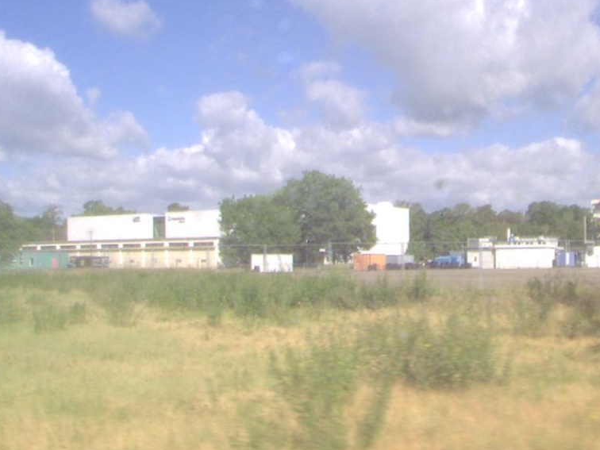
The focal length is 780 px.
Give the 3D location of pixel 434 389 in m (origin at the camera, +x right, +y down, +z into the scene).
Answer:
(1.44, 1.68, 8.12)

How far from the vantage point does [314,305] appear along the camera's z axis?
18302 mm

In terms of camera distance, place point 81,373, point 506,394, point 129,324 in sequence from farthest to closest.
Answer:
1. point 129,324
2. point 81,373
3. point 506,394

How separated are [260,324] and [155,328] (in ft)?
7.02

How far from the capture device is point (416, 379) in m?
8.44

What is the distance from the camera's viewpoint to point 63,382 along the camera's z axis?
9217 mm

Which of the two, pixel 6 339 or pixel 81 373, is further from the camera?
pixel 6 339

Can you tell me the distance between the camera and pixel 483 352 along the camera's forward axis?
8139mm

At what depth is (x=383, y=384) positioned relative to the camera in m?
6.92

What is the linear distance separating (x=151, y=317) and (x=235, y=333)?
4.16 m

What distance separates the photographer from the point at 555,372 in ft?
29.1

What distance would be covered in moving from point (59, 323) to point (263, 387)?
8.88 meters

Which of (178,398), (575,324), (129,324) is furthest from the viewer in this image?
(129,324)

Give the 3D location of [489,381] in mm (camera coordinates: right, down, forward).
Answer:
(2104, 1671, 8418)

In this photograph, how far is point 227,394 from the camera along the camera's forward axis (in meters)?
8.52

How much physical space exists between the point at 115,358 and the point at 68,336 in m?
2.52

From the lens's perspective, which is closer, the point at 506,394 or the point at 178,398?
the point at 506,394

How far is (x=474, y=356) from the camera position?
7933 millimetres

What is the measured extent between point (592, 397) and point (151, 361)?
649 centimetres

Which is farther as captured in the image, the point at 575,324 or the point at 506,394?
the point at 575,324

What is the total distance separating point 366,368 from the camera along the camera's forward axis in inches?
293

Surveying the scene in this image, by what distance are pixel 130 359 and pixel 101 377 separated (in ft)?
5.53

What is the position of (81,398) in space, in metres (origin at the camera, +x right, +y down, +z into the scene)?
(-2.13, 1.66, 7.87)
